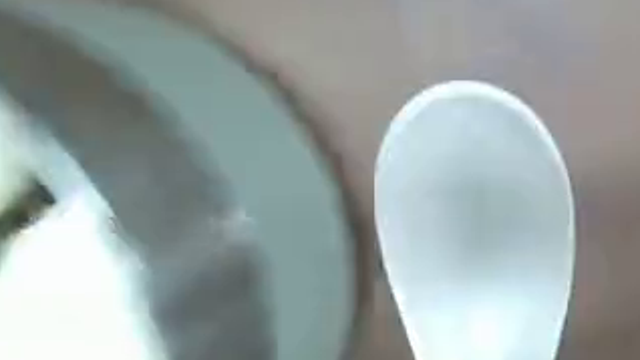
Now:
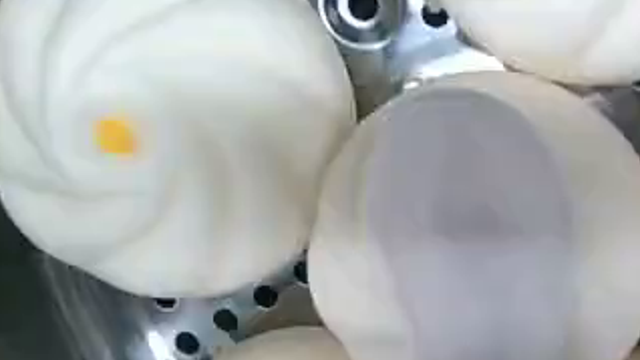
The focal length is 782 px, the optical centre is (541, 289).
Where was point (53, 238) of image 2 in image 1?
out of view
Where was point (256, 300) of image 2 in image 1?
out of view
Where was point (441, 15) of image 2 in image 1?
out of view
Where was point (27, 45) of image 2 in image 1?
out of view
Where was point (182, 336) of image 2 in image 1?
out of view
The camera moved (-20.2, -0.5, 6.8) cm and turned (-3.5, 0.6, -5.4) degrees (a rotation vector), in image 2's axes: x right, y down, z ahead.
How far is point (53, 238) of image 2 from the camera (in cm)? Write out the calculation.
Match in image 1: out of view, so can't triangulate
Depth ≈ 15.9 cm
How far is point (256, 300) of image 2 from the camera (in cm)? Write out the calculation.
Match in image 1: out of view, so can't triangulate
Depth ≈ 21.1 cm
